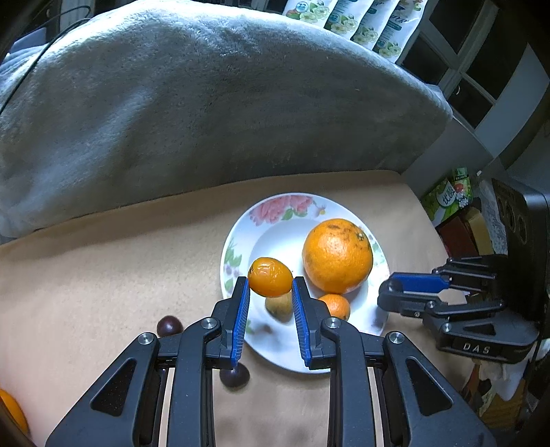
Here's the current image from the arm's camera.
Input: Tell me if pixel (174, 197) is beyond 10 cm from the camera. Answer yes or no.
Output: Yes.
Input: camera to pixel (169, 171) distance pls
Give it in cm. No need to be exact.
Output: ~16 cm.
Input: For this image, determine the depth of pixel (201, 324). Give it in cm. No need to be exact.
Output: ~8 cm.
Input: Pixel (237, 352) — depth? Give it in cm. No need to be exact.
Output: ~7 cm.
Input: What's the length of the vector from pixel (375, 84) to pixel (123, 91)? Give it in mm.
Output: ~225 mm.
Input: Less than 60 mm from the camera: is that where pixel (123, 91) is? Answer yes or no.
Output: No.
